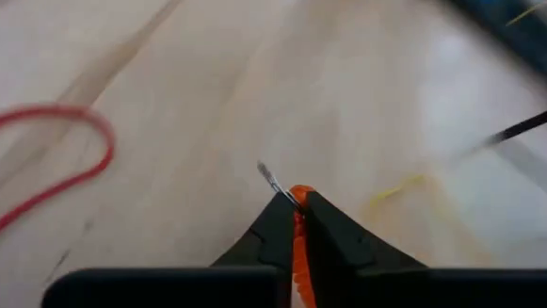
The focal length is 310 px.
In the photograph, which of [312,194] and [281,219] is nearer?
[281,219]

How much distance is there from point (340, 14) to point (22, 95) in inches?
8.64

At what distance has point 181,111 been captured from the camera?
0.425 ft

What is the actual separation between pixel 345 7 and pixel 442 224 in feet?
0.60

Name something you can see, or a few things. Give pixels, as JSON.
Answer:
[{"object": "orange ring", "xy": [299, 228]}]

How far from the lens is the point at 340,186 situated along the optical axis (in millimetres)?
157

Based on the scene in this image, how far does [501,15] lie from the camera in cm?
43.4

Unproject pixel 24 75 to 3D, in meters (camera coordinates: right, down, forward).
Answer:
(-0.087, -0.027, 0.104)

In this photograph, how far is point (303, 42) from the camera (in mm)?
200

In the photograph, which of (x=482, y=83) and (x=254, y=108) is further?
(x=482, y=83)

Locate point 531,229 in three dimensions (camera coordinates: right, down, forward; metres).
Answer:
(0.197, 0.057, 0.236)

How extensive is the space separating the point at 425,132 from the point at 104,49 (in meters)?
0.21

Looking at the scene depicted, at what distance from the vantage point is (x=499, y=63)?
0.40 metres

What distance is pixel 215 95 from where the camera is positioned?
0.14 meters

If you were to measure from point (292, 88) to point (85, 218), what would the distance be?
0.12 metres

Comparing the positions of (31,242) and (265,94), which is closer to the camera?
(31,242)

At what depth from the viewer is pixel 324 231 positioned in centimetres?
7.6

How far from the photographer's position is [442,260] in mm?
169
